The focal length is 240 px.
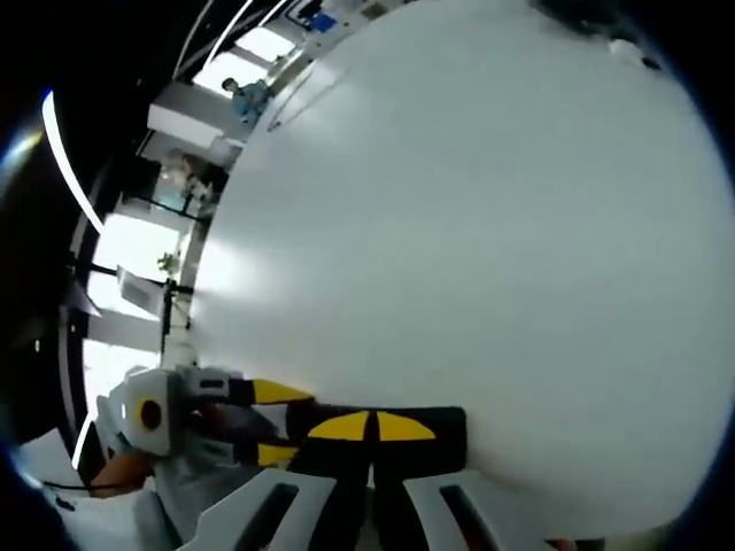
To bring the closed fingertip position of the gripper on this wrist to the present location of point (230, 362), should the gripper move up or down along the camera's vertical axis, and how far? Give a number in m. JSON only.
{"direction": "down", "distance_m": 0.053}

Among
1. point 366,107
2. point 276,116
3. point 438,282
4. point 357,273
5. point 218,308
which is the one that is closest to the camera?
point 438,282

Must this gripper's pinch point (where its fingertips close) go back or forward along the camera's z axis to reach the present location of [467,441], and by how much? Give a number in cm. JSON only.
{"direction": "back", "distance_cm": 2.3}

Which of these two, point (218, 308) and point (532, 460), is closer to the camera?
point (532, 460)

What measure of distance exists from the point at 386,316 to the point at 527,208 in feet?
0.37

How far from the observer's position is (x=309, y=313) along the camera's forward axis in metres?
0.21

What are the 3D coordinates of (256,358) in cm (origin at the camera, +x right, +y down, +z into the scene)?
(-14.1, 7.9, 27.2)

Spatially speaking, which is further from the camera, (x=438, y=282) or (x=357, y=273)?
(x=357, y=273)

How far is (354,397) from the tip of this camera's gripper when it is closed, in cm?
4.5

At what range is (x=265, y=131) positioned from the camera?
60.9 centimetres

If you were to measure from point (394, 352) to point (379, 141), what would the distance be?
7.69 inches

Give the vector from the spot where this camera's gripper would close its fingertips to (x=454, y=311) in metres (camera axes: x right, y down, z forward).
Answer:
(0.035, -0.046, 0.002)

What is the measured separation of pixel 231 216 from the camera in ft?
1.77

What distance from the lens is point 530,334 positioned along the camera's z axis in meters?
0.10

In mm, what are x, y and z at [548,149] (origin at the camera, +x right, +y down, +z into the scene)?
(111, -91, 100)

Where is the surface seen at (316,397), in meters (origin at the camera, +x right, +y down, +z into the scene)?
(-0.045, 0.086, 0.188)

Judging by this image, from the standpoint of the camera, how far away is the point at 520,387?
0.10 m

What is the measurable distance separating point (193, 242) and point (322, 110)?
83.21 inches

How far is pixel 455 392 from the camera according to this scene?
11.8 cm

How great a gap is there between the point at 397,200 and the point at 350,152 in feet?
0.37

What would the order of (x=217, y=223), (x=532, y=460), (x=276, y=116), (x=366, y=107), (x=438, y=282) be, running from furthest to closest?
(x=217, y=223) → (x=276, y=116) → (x=366, y=107) → (x=438, y=282) → (x=532, y=460)

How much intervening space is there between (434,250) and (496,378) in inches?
3.28

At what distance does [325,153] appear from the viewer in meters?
0.27

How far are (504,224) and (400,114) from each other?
170 millimetres

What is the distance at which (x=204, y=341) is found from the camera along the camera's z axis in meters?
0.49

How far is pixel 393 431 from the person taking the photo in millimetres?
84

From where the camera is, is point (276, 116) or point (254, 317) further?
point (276, 116)
